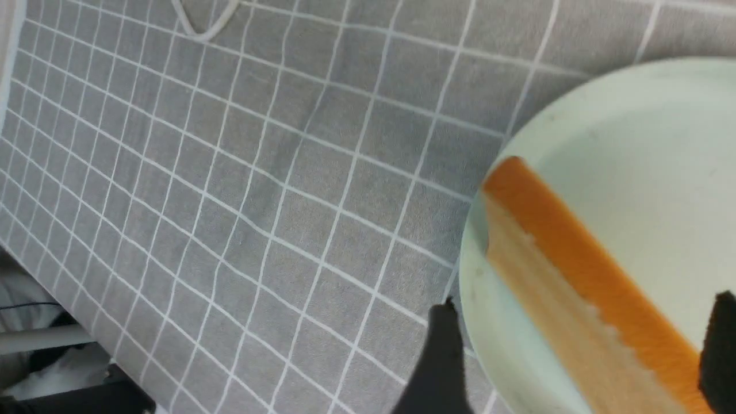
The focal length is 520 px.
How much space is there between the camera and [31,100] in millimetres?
647

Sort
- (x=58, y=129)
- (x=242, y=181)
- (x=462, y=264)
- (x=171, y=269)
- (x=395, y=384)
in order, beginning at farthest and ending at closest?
(x=58, y=129), (x=171, y=269), (x=242, y=181), (x=395, y=384), (x=462, y=264)

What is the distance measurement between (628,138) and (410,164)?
126 millimetres

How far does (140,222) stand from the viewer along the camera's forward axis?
49.8 cm

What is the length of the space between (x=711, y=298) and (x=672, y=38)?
121 millimetres

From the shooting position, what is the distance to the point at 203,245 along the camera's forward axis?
0.443 meters

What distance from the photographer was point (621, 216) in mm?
259

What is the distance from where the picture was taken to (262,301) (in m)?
0.400

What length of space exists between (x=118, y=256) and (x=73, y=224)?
9.6 centimetres

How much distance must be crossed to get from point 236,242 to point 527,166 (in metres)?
0.252

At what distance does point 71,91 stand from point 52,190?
4.53 inches

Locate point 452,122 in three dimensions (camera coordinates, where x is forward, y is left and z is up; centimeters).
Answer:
(31.3, -4.4, 5.7)

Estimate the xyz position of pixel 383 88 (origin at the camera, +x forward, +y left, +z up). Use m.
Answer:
(0.341, -0.003, 0.084)

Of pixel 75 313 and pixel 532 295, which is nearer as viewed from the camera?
pixel 532 295

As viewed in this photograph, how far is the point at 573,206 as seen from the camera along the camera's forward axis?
272 mm

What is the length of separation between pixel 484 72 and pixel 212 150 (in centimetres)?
24.8

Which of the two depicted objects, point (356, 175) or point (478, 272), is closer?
point (478, 272)

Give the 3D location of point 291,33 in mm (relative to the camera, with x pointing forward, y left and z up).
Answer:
(390, 66, 137)

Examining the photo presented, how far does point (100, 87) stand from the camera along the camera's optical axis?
55.2 centimetres

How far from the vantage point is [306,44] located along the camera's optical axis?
382mm

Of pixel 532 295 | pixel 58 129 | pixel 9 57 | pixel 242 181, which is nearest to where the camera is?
pixel 532 295

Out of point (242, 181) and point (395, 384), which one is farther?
point (242, 181)

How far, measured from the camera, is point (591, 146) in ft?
0.875
